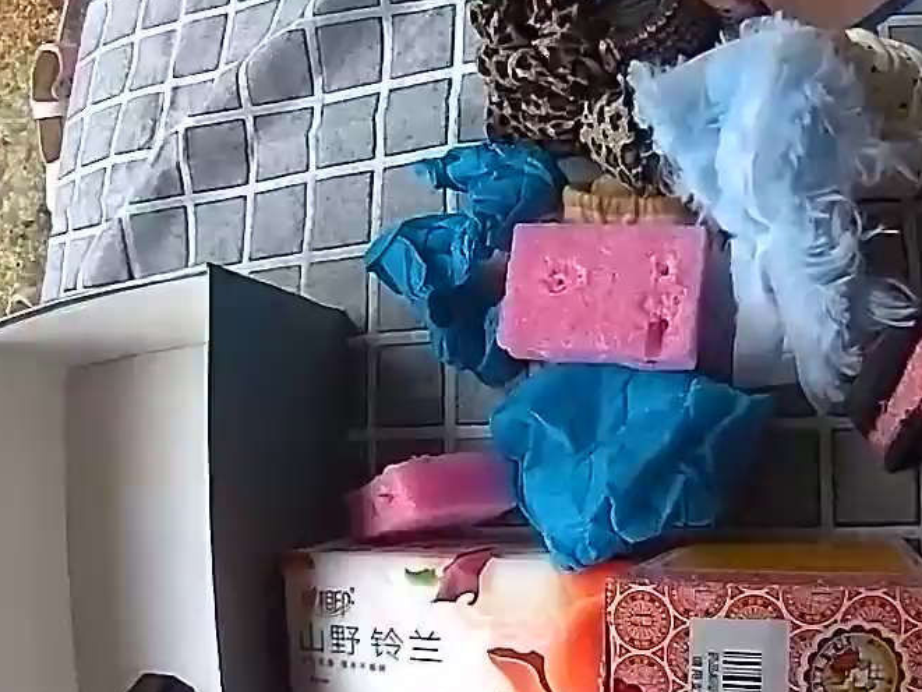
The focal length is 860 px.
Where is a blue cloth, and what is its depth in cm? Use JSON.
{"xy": [622, 459], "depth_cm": 26.9}
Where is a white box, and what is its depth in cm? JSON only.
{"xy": [134, 447], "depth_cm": 42.9}
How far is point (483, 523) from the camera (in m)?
0.333
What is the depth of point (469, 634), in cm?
29.2
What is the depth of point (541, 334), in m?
0.297
